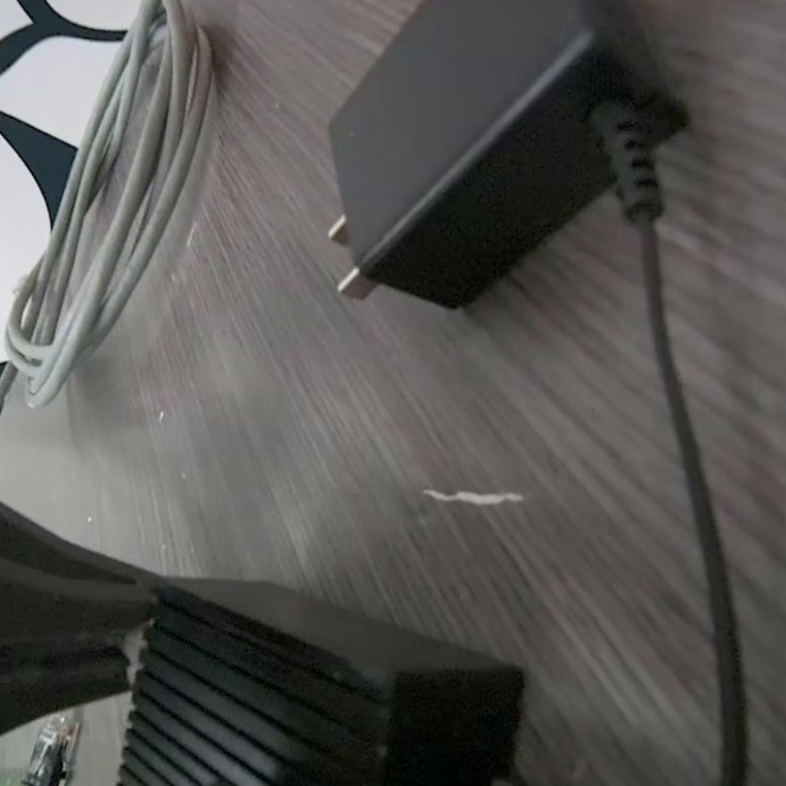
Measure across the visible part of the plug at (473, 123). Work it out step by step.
Actual size ≈ 4.0 cm
Endpoints: (398, 32), (559, 227)
Apparent size = √((559 − 398)² + (227 − 32)²) = 253 px
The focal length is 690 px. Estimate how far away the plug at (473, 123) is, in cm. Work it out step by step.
Depth = focal length × actual size ÷ apparent size = 690 × 4.0 ÷ 253 = 10.9 cm
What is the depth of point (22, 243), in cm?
55.6
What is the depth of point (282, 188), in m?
0.210
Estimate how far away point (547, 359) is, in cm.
11.2
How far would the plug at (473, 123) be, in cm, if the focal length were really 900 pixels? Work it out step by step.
Depth = focal length × actual size ÷ apparent size = 900 × 4.0 ÷ 253 = 14.2 cm
